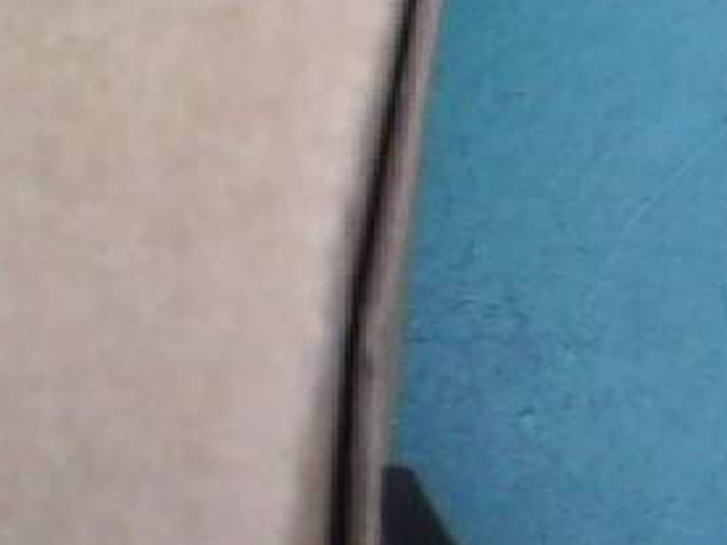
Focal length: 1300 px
Estimate the camera's range to the spot at pixel [699, 311]. Report lengths in meters. A rough figure will do. Digits only.
=> 0.28
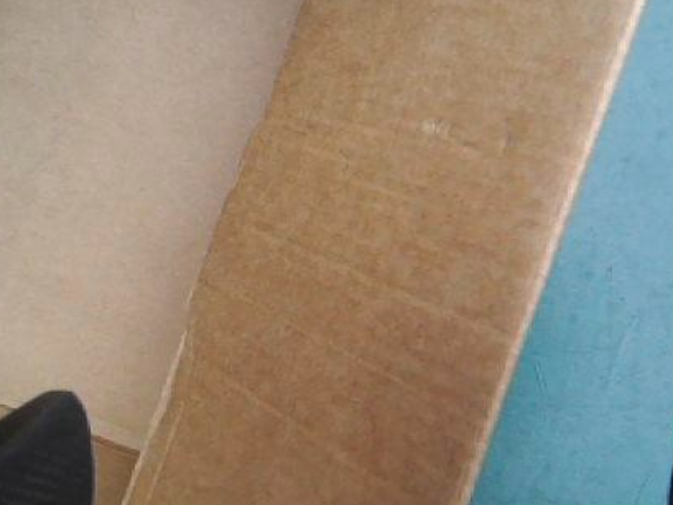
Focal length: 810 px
Estimate the camera's range to the spot at pixel [140, 252]. Report lengths in meters. A rough figure will do. Digits only.
=> 0.28
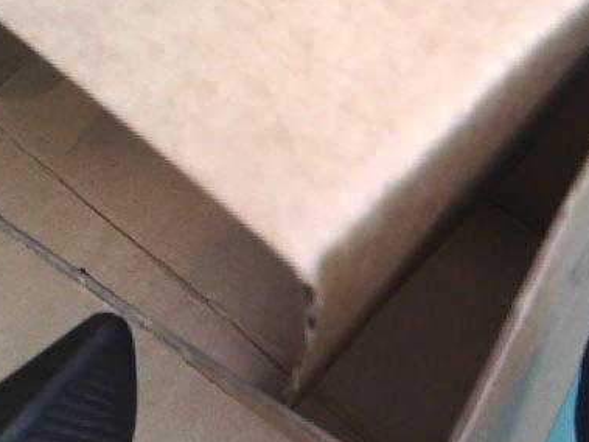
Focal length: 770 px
Estimate the camera's range to the spot at pixel [484, 237]. Report lengths in meters. A rough figure will do. Digits only.
=> 0.29
